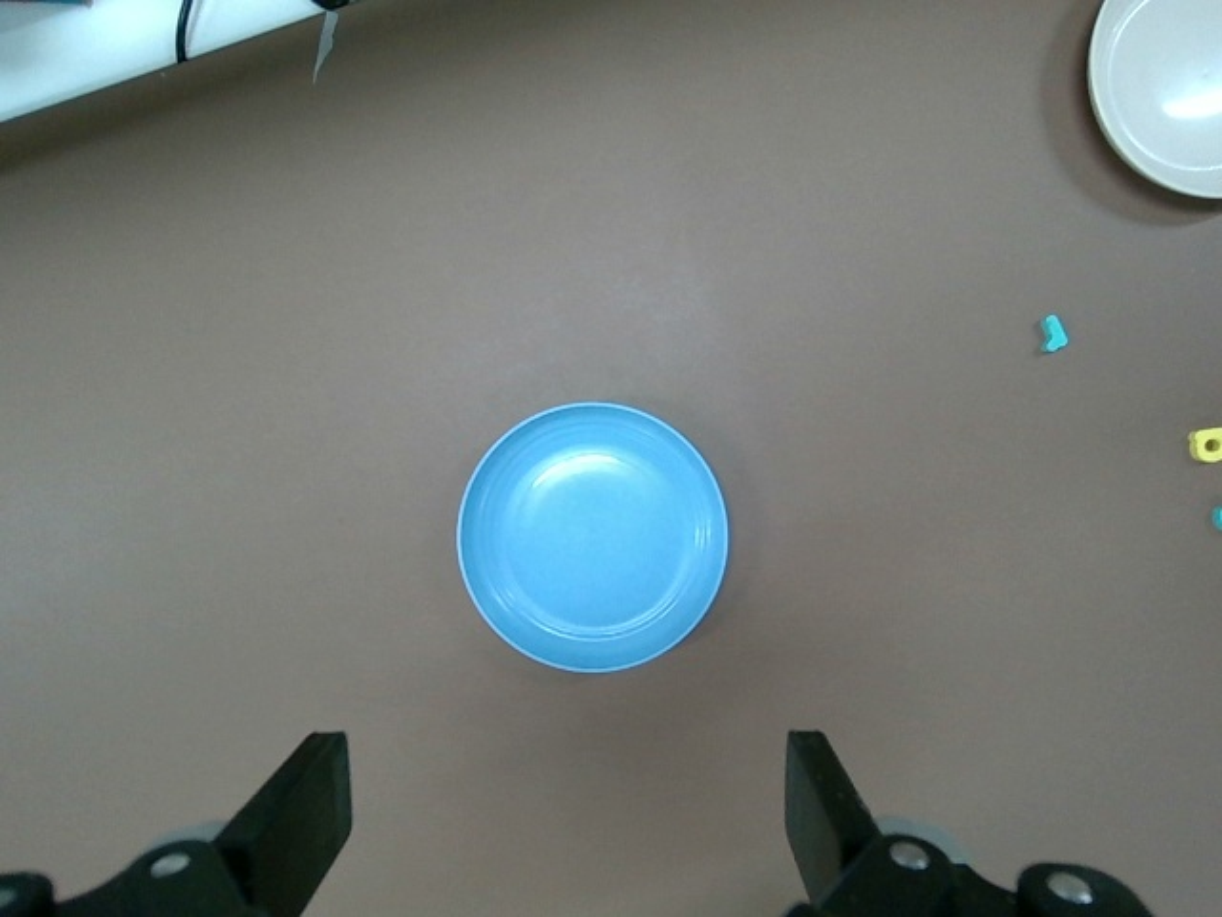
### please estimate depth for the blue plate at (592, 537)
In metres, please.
0.557

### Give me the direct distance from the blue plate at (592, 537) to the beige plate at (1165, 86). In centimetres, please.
54.2

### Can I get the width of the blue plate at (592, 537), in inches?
7.8

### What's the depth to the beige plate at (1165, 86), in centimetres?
54.6

